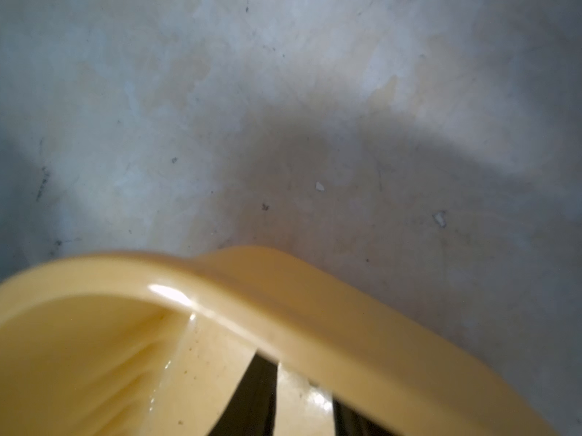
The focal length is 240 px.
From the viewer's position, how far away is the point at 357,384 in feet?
0.18

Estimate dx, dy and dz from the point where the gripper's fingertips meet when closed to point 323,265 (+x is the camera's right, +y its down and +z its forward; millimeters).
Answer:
(8, -33, 1)

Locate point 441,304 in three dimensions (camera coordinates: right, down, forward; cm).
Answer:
(5.5, 3.0, 9.1)

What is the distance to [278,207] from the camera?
0.10m

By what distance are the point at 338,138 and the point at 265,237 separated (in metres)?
0.05

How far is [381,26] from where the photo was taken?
86mm

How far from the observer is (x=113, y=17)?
0.10m

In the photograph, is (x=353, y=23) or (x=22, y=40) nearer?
(x=353, y=23)

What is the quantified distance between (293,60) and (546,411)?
15.0 centimetres

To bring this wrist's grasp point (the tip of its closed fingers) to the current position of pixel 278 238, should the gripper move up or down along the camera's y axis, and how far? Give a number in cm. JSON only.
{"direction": "up", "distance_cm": 4.2}

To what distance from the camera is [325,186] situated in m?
0.09

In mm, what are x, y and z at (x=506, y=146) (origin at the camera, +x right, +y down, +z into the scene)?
(73, -23, 83)

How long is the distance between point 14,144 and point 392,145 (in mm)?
170

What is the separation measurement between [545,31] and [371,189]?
71mm

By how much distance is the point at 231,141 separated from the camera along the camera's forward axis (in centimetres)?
9.8

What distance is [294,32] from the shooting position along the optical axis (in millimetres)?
91

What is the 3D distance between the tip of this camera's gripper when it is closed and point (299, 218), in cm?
5.0

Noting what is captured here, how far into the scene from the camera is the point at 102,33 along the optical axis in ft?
0.34

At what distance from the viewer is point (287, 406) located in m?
0.10

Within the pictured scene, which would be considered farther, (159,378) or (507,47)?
(159,378)

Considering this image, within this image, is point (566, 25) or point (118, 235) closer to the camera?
point (566, 25)

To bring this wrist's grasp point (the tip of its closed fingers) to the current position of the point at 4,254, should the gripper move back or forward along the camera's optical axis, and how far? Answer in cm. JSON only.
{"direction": "forward", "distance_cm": 2.5}

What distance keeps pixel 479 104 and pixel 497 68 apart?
0.46 inches

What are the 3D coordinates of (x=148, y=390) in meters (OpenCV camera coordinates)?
(-0.064, 0.072, 0.109)

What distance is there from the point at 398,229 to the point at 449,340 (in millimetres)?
43
